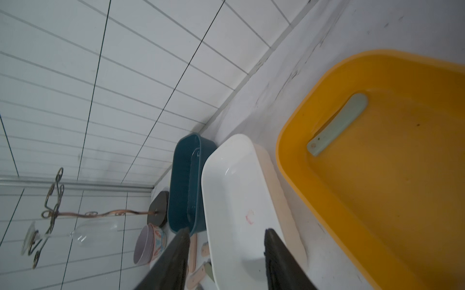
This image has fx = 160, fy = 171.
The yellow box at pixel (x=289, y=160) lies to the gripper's right.
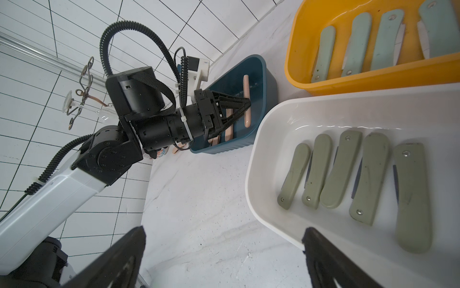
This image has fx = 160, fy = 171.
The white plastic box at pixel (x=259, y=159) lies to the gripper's right.
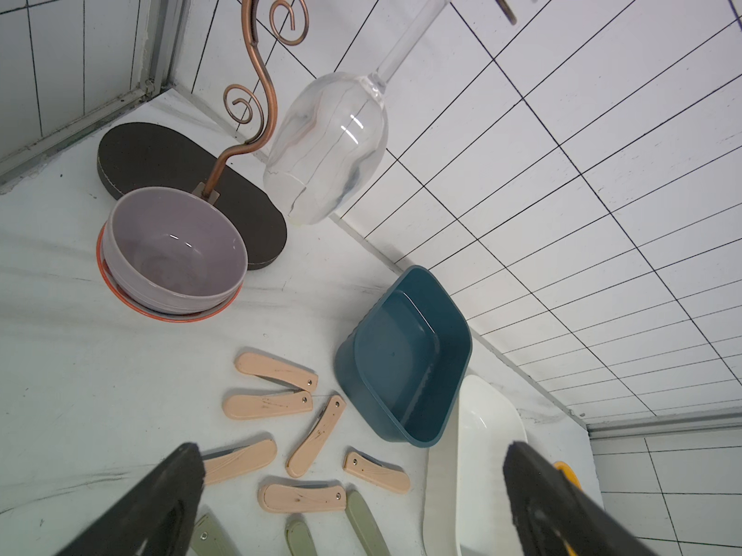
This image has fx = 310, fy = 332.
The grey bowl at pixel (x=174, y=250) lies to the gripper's left.
